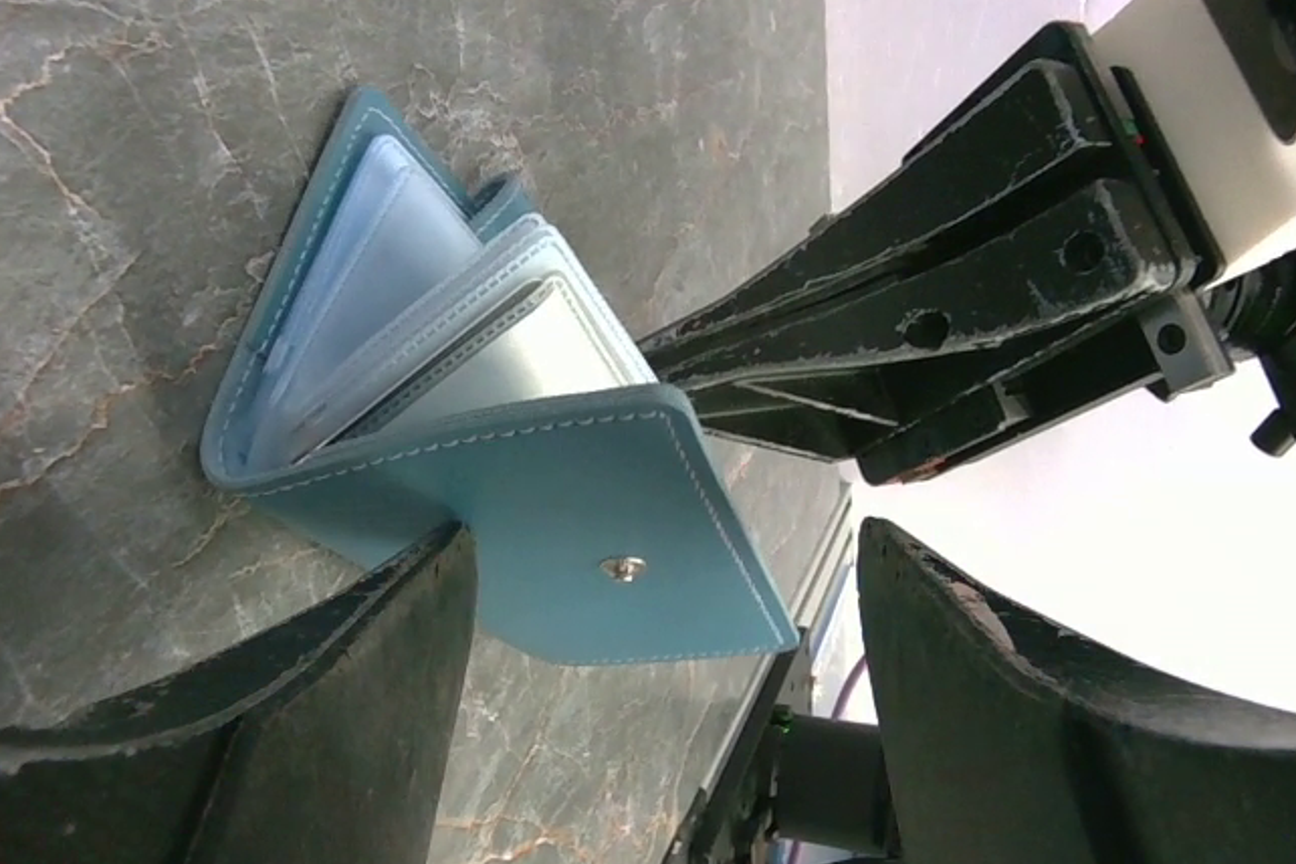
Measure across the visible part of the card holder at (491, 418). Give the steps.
Real span ≈ 9.2 cm
Edges: (270, 276), (743, 527)
Span in pixels = √((743 - 270)² + (527 - 276)²) = 535 px
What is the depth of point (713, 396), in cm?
21.0
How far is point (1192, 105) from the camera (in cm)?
16.7
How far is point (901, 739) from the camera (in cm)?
11.9
